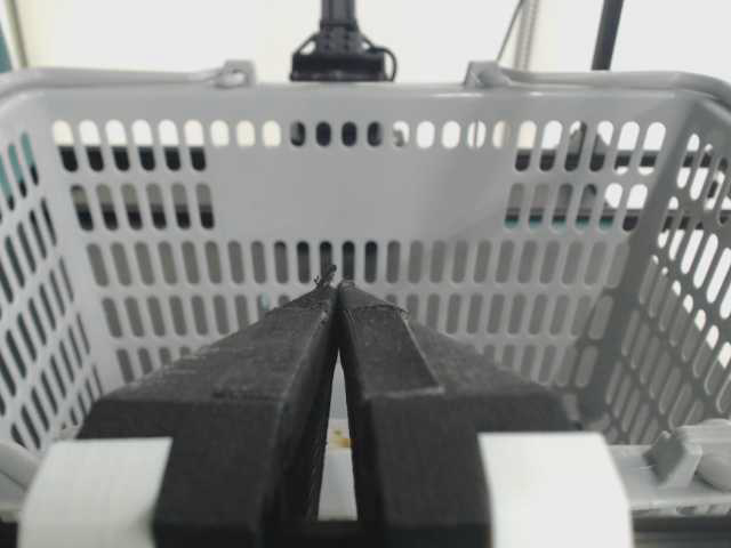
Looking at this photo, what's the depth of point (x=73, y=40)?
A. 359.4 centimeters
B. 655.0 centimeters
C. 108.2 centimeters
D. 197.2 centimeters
C.
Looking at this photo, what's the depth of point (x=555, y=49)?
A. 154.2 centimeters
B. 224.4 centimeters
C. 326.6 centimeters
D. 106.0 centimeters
D.
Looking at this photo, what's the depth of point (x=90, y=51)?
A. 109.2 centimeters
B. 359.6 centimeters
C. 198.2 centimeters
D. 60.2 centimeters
A.
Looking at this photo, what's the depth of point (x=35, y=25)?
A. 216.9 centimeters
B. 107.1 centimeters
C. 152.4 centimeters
B.
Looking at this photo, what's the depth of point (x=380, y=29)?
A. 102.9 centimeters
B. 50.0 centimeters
A.
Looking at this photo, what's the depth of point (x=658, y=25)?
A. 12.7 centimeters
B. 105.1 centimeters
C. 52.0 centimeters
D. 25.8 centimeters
B.
